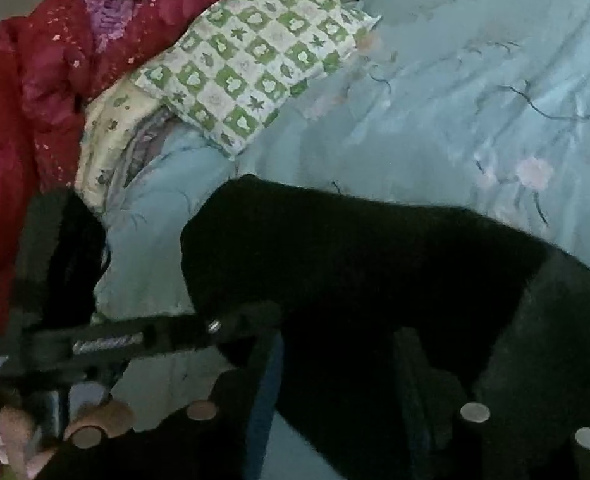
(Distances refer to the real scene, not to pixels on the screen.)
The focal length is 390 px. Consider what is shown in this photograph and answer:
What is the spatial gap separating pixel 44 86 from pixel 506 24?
0.63m

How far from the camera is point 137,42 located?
1.725 ft

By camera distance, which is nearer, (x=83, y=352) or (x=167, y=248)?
(x=83, y=352)

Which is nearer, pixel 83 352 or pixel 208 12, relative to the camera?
pixel 83 352

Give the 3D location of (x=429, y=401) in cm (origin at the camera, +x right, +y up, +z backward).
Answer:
(3.1, -3.8, -8.2)

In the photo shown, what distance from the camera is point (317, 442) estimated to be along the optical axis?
19.6cm

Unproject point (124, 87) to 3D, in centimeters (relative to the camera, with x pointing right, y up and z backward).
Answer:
(-29.0, 25.1, -57.0)

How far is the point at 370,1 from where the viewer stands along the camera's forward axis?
62.9 cm

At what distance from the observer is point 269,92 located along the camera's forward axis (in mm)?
571

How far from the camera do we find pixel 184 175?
576 millimetres

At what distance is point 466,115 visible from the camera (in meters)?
0.31

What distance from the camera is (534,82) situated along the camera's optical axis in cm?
26.8

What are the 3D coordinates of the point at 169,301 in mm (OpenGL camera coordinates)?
(-139, -67, -408)

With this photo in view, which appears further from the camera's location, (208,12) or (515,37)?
(208,12)

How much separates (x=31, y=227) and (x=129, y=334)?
0.297 feet

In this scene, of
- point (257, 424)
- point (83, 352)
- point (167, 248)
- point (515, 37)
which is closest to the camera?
point (257, 424)

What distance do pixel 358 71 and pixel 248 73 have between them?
172mm

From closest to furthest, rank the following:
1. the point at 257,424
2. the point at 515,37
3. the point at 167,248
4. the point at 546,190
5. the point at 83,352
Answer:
the point at 257,424
the point at 83,352
the point at 546,190
the point at 515,37
the point at 167,248

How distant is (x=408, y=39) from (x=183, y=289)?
0.43 m

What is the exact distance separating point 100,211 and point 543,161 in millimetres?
608

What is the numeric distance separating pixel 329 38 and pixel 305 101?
13.1 centimetres

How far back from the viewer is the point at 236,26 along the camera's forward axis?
0.55 m

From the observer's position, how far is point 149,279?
1.504 feet
